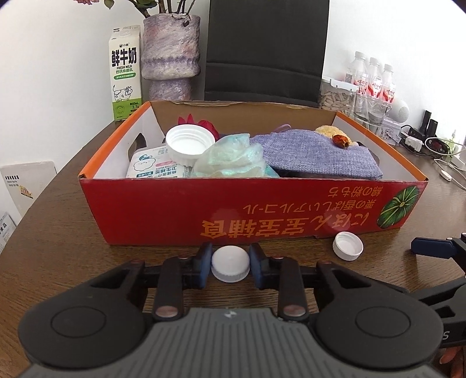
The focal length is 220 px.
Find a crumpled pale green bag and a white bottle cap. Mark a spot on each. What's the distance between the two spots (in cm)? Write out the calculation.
Crumpled pale green bag: at (233, 160), depth ≈ 14.5 cm
White bottle cap: at (230, 263), depth ≈ 13.9 cm
Offset in the image plane ≈ 6.8 cm
Depth offset = 14.5 - 13.9 = 0.6 cm
Straight-line distance = √(offset in the image plane² + depth offset²) = √(6.8² + 0.6²) = 6.8 cm
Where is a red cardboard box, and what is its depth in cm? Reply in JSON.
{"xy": [174, 214], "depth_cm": 14.8}
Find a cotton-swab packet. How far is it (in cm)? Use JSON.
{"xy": [154, 167], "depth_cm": 17.4}
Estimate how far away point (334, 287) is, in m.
0.071
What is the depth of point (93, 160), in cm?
14.2
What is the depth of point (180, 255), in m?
0.168
